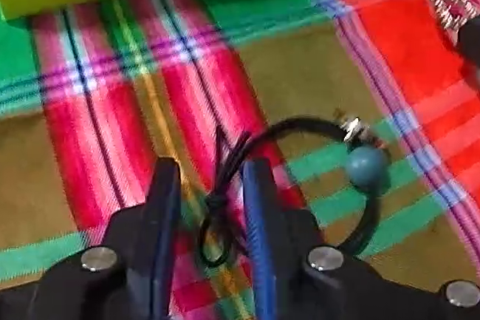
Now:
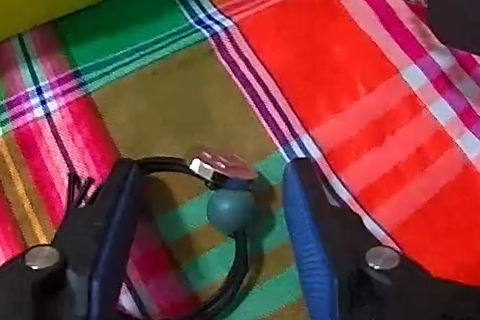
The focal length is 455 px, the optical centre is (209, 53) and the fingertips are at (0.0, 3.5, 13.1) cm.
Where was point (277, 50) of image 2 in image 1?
[385, 38]
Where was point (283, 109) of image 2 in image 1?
[392, 85]
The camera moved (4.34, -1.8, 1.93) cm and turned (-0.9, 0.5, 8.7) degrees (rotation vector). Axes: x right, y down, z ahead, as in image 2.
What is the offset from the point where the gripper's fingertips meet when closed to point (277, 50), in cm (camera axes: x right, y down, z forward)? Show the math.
In image 1: (385, 38)
Lens distortion: too large to triangulate
Depth ≈ 15.1 cm
Right of the camera = (x − centre x) × depth ÷ focal length = (277 − 209) × 15.1 ÷ 455 = 2.3 cm
Down from the camera = (y − centre y) × depth ÷ focal length = (50 − 53) × 15.1 ÷ 455 = -0.1 cm
Offset = (right, down, depth) − fingertips = (2.3, -0.1, 15.1) − (0.0, 3.5, 13.1) = (2.3, -3.6, 2.0) cm
Would the fingertips close on that exact spot? no
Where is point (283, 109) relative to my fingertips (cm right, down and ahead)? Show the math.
In image 1: (392, 85)
Lens distortion: too large to triangulate
Depth ≈ 13.9 cm
Right of the camera = (x − centre x) × depth ÷ focal length = (283 − 209) × 13.9 ÷ 455 = 2.3 cm
Down from the camera = (y − centre y) × depth ÷ focal length = (109 − 53) × 13.9 ÷ 455 = 1.7 cm
Offset = (right, down, depth) − fingertips = (2.3, 1.7, 13.9) − (0.0, 3.5, 13.1) = (2.3, -1.8, 0.8) cm
Would the fingertips close on that exact spot? maybe
